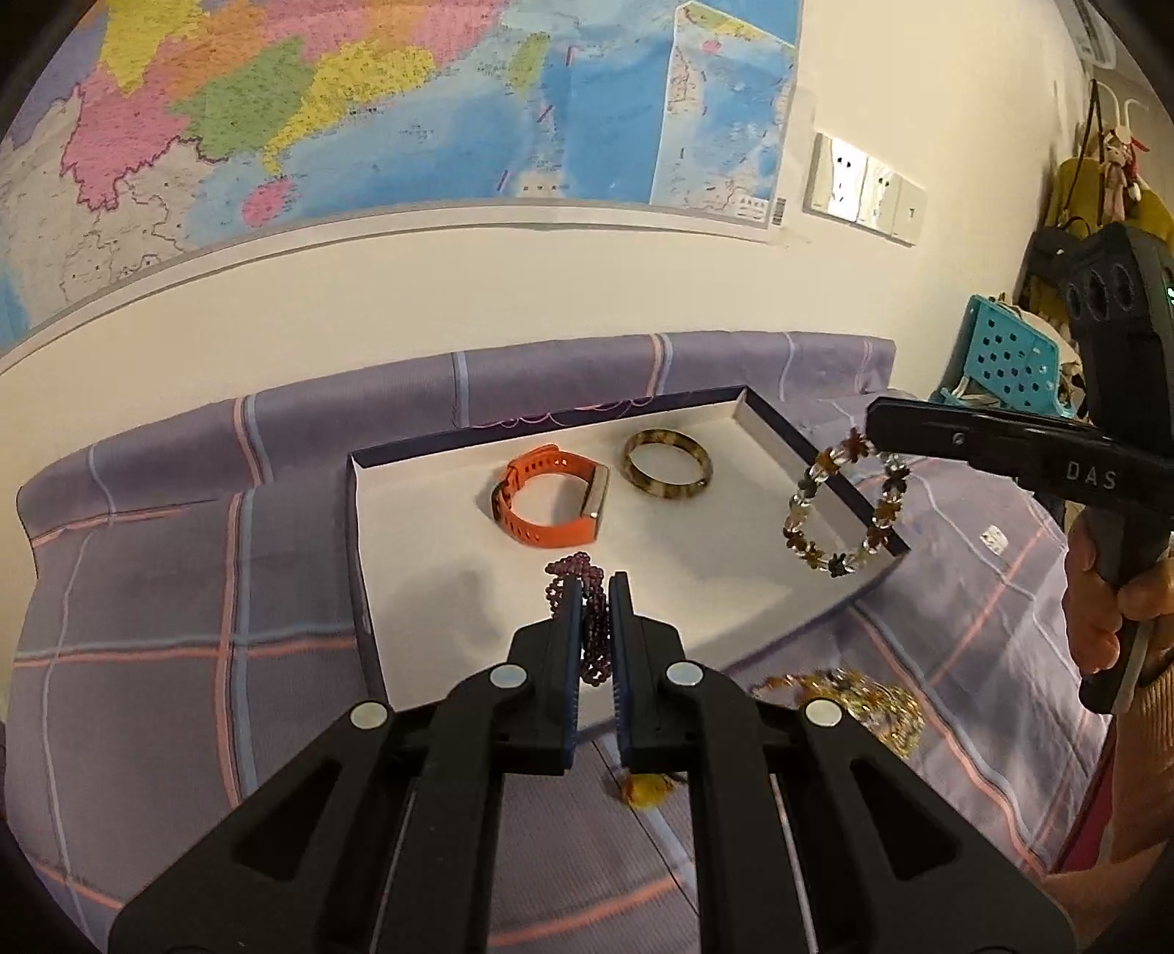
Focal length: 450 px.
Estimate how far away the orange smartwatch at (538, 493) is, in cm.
25.2
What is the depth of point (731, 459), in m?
0.319
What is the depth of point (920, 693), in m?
0.183
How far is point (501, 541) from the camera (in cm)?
23.9
